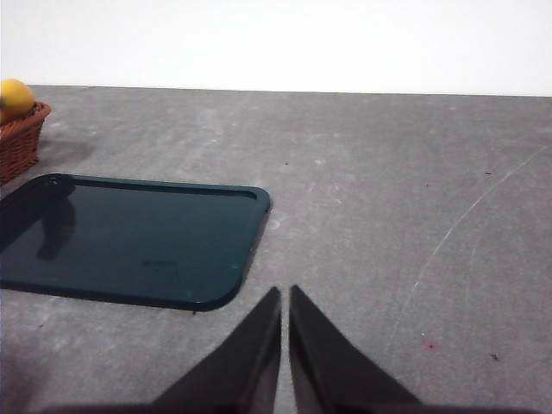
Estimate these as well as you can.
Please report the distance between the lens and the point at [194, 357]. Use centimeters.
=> ~24.4 centimeters.
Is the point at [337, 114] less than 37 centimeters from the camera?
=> No.
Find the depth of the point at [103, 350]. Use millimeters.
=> ~250 millimeters.
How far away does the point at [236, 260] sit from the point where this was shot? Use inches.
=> ~12.3 inches.
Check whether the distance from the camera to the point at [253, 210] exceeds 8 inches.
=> Yes.
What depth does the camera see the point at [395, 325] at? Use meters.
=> ~0.262 meters.
